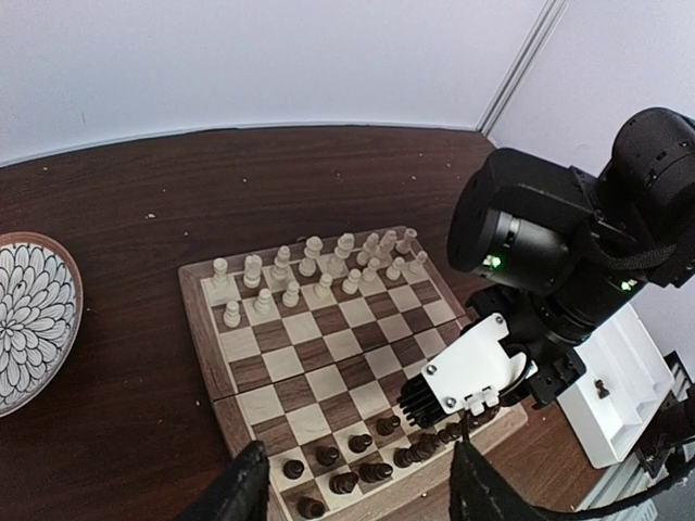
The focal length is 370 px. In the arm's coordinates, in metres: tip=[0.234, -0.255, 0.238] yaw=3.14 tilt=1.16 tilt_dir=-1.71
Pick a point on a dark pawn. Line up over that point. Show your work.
Dark pawn: pixel (341, 483)
Spot straight below the gripper: (282, 503)
Gap right in the image ≈ 0.043 m
Gap up in the image ≈ 0.019 m
Image right, in the arm's axes = (cos(yaw), sin(yaw)) = (cos(3.14), sin(3.14)) = (-1.000, 0.002)
Image up, in the arm's axes = (-sin(yaw), cos(yaw)) = (-0.002, -1.000)
Move = gap right · image right + gap up · image up = 0.043 · (-1.000, 0.002) + 0.019 · (-0.002, -1.000) = (-0.043, -0.019) m
New position = tip + move = (0.234, -0.255) + (-0.043, -0.019) = (0.191, -0.274) m
Distance to move = √((-0.043)² + (-0.019)²) = 0.047 m
Lined up before the move (within 0.02 m)? 0.047 ≥ 0.02, so no
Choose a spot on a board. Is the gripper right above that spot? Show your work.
Board: pixel (302, 379)
Spot straight below the gripper: (282, 503)
Gap right in the image ≈ 0.008 m
Gap up in the image ≈ 0.110 m
Image right, in the arm's axes = (cos(yaw), sin(yaw)) = (cos(3.14), sin(3.14)) = (-1.000, 0.002)
Image up, in the arm's axes = (-sin(yaw), cos(yaw)) = (-0.002, -1.000)
Move = gap right · image right + gap up · image up = 0.008 · (-1.000, 0.002) + 0.110 · (-0.002, -1.000) = (-0.008, -0.110) m
New position = tip + move = (0.234, -0.255) + (-0.008, -0.110) = (0.226, -0.365) m
Distance to move = √((-0.008)² + (-0.110)²) = 0.110 m
Lined up (within 0.02 m)? 0.110 ≥ 0.02, so no
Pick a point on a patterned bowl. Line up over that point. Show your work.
Patterned bowl: pixel (39, 276)
Spot straight below the gripper: (282, 503)
Gap right in the image ≈ -0.288 m
Gap up in the image ≈ 0.160 m
Image right, in the arm's axes = (cos(yaw), sin(yaw)) = (cos(3.14), sin(3.14)) = (-1.000, 0.002)
Image up, in the arm's axes = (-sin(yaw), cos(yaw)) = (-0.002, -1.000)
Move = gap right · image right + gap up · image up = -0.288 · (-1.000, 0.002) + 0.160 · (-0.002, -1.000) = (0.288, -0.161) m
New position = tip + move = (0.234, -0.255) + (0.288, -0.161) = (0.522, -0.416) m
Distance to move = √(0.288² + (-0.161)²) = 0.330 m
Lined up before the move (within 0.02 m)? 0.330 ≥ 0.02, so no
